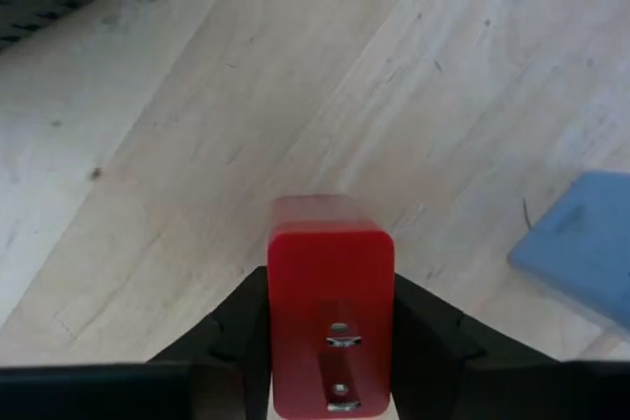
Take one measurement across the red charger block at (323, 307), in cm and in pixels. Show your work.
Physical size: about 2.7 cm
Edges: (270, 307), (393, 307)
Apparent size = 393 - 270 = 123 px
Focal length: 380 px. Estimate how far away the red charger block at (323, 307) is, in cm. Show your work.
Distance = focal length * physical size / apparent size = 380 * 2.7 / 123 = 8.3 cm
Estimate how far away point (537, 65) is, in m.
0.125
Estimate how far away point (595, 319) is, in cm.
11.2
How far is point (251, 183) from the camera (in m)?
0.130
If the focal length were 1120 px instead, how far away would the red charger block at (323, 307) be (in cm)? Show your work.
Distance = focal length * physical size / apparent size = 1120 * 2.7 / 123 = 24.6 cm
